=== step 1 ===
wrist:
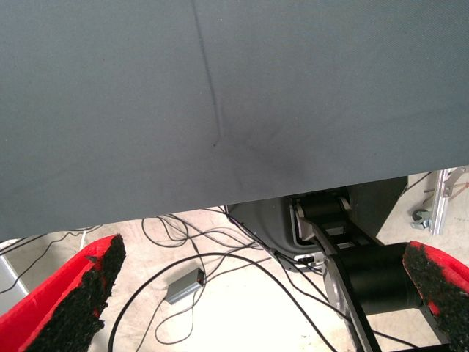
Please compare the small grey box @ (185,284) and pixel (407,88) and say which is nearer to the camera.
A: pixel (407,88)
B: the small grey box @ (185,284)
A
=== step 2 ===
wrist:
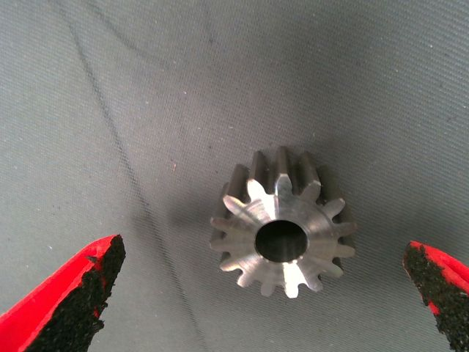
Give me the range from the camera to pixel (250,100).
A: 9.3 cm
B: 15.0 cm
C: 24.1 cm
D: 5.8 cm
A
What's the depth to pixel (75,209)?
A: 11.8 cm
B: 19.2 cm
A
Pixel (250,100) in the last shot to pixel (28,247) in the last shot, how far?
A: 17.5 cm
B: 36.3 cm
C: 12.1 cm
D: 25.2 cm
C
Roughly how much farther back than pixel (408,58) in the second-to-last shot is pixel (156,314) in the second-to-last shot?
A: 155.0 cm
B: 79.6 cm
A
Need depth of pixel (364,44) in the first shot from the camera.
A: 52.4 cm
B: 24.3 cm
B
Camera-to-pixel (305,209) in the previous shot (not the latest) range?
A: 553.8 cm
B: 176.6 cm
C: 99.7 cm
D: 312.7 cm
C
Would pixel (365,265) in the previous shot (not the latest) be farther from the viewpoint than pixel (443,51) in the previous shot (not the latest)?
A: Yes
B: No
A
